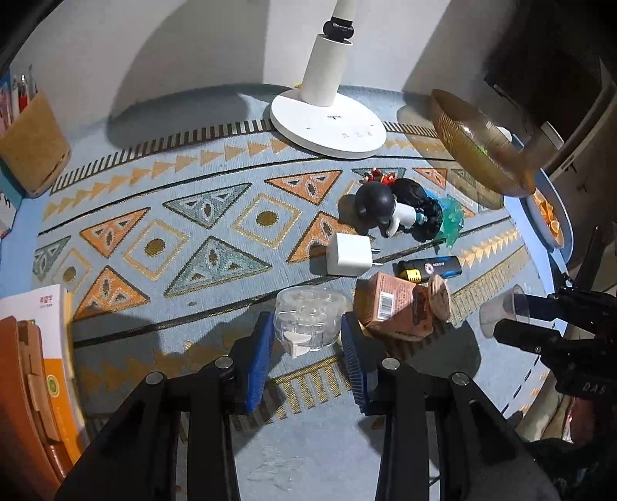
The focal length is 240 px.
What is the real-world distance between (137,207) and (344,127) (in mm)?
249

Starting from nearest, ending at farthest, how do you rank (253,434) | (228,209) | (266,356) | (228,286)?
(266,356) → (253,434) → (228,286) → (228,209)

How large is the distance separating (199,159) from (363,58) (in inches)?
12.19

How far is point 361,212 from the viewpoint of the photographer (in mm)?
200

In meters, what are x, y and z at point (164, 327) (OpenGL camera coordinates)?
(-0.102, -0.051, -0.144)

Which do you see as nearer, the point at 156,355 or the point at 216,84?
the point at 156,355

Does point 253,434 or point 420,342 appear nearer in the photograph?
point 253,434

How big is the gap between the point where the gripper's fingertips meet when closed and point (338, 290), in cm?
6.1

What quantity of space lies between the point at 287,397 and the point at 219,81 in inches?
15.14

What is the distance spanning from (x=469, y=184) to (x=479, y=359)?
0.28 meters

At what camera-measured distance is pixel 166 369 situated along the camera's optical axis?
13.2 centimetres

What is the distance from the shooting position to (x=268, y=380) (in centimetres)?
14.5

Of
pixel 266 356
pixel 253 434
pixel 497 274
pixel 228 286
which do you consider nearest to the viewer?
pixel 266 356

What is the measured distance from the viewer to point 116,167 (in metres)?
0.19

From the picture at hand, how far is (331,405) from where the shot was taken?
0.478 feet

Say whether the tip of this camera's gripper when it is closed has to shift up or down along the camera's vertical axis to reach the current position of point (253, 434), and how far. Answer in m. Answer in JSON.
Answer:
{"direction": "down", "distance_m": 0.087}

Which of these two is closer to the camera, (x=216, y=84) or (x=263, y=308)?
(x=263, y=308)

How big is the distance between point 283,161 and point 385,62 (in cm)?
29.0

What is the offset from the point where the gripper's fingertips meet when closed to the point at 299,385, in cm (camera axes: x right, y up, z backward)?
(-0.5, -5.5, -1.8)

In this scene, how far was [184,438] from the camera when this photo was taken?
0.11 meters

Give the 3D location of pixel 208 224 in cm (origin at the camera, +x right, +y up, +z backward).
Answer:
(-8.2, 2.7, -18.6)

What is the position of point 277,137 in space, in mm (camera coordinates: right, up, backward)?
(-33, 139, -251)

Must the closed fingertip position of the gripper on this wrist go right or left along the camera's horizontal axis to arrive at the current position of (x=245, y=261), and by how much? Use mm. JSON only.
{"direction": "left", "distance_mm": 47}

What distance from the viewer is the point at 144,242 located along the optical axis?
0.545 feet

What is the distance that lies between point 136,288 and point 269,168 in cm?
16.7

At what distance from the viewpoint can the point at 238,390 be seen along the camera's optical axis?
0.07 m

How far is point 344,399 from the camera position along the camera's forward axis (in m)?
0.15
